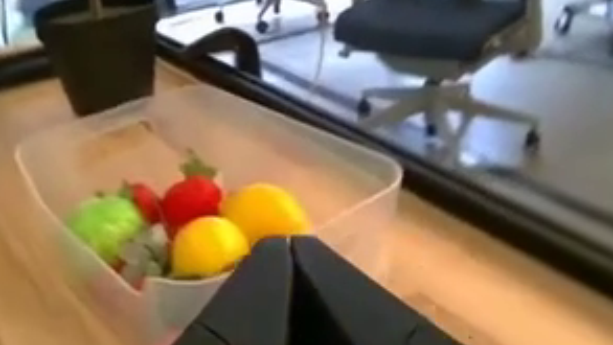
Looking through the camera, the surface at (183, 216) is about 0.40 m away.
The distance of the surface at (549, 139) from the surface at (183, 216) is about 2.17 m.
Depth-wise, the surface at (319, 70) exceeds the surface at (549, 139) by 0.66 m.
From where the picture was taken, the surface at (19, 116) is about 0.63 m away.
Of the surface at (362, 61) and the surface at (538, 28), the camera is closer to the surface at (538, 28).
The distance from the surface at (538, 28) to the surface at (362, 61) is 0.99 m.
